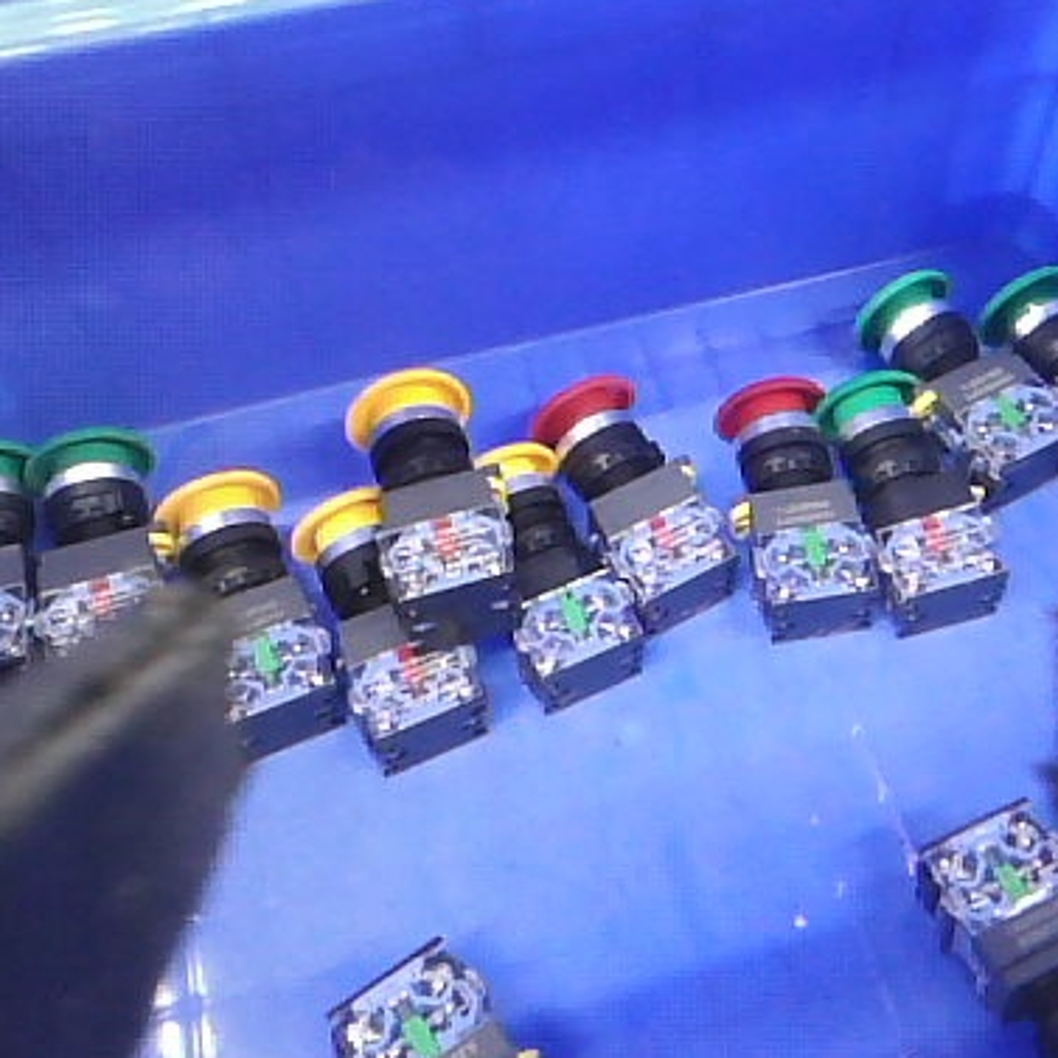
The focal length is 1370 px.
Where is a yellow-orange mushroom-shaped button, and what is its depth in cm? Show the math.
Location: (408, 388)
Edge pixels: (345, 421), (463, 387)
Size in the image = sqrt((463 - 345)^2 + (421 - 387)^2) = 123 px
Actual size ≈ 3.7 cm
Distance from the camera = focal length * actual size / size in the image = 1370 * 3.7 / 123 = 41.2 cm
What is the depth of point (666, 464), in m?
0.431
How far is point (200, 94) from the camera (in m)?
0.377
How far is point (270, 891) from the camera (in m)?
0.379
